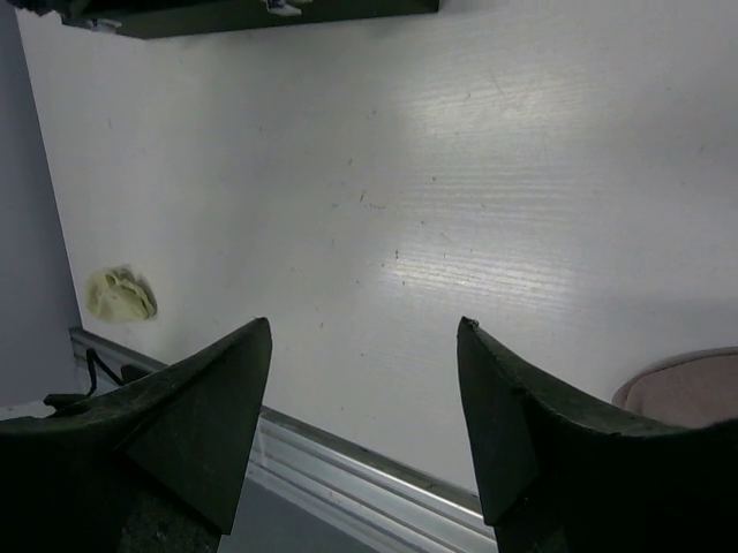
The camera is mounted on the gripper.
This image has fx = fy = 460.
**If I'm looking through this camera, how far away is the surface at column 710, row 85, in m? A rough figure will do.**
0.21

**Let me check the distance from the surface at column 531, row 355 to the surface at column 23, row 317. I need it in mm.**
790

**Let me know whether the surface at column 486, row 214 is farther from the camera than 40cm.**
No

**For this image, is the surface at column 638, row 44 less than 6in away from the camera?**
No

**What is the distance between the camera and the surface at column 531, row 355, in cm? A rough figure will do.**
29

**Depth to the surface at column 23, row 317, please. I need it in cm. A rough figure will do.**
72

